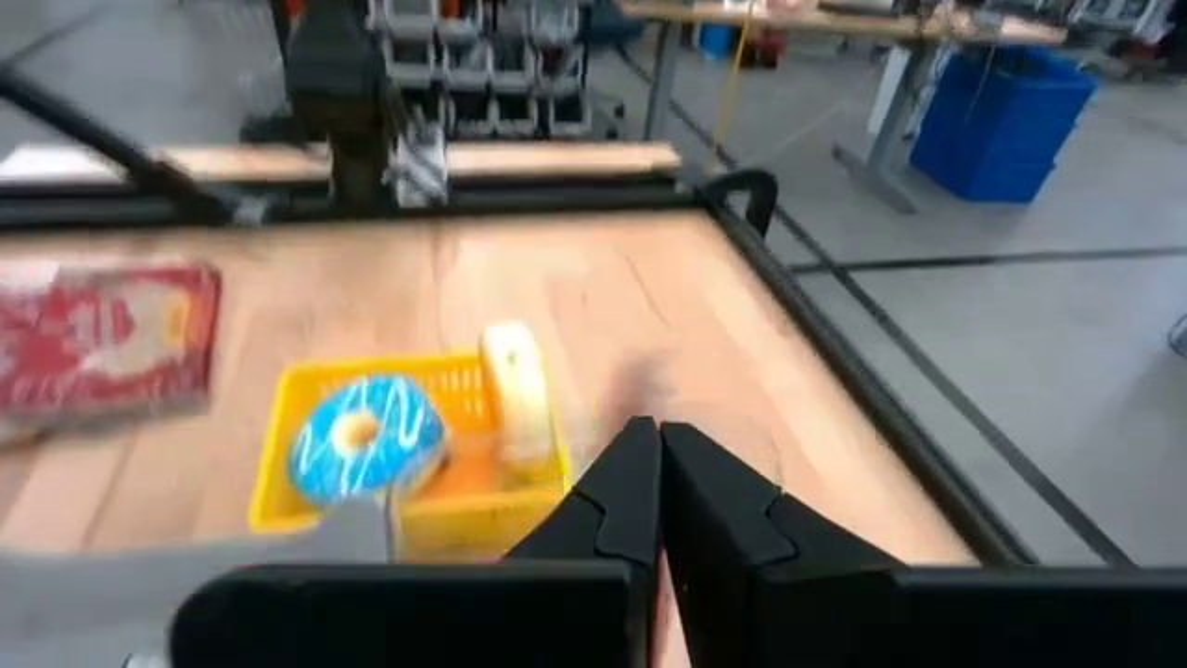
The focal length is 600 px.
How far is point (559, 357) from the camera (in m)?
0.458
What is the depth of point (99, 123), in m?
0.478
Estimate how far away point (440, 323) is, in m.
0.475
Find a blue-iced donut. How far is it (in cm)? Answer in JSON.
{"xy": [368, 446], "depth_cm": 30.3}
